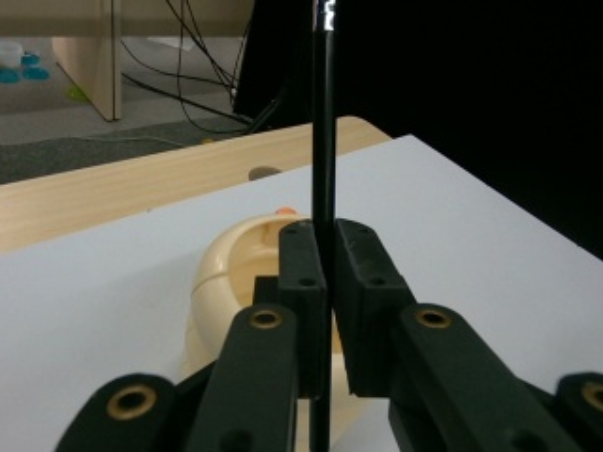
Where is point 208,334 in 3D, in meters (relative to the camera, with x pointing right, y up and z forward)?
(-0.038, -0.044, 0.167)

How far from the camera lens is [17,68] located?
5.683 feet

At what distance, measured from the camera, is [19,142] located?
1.404 m

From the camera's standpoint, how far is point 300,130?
1.823 ft

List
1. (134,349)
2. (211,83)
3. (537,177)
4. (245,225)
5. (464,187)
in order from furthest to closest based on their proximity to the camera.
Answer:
(211,83) > (537,177) > (464,187) > (134,349) > (245,225)

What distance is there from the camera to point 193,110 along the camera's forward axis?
1844 millimetres

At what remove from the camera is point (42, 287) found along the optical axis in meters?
0.258

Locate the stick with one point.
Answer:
[323, 121]

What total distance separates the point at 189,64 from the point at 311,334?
2.355 m

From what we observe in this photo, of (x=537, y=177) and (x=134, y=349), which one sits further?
(x=537, y=177)

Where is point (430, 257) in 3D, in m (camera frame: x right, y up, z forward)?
(0.121, -0.029, 0.388)

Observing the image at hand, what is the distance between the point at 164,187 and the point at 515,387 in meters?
0.384

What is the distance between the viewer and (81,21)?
1.345m

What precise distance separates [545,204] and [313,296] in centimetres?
92.6

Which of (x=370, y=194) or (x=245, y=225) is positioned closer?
(x=245, y=225)

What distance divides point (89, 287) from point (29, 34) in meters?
1.422

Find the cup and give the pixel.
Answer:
(240, 270)

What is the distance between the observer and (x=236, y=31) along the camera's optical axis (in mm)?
1681

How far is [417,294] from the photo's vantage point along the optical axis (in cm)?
34.6
